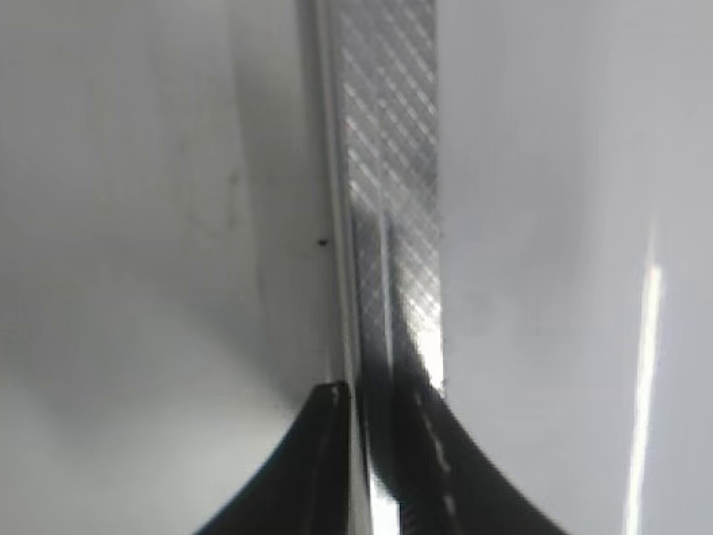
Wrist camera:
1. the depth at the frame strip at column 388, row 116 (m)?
Roughly 0.101 m from the viewpoint.
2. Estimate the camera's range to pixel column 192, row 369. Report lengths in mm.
117 mm.
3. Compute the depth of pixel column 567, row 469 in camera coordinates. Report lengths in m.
Looks like 0.140 m.
